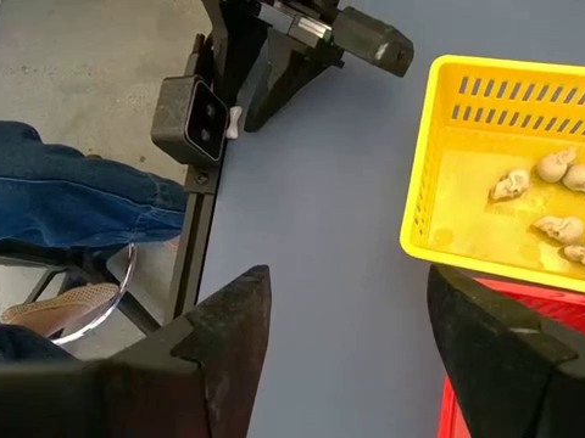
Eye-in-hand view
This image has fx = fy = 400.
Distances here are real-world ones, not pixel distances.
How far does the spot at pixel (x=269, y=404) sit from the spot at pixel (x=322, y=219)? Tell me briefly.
Best guess: 12.1cm.
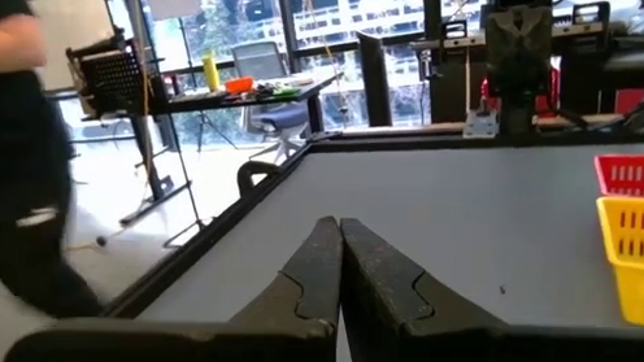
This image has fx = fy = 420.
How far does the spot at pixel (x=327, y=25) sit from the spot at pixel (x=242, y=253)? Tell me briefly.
Best guess: 295.6cm.
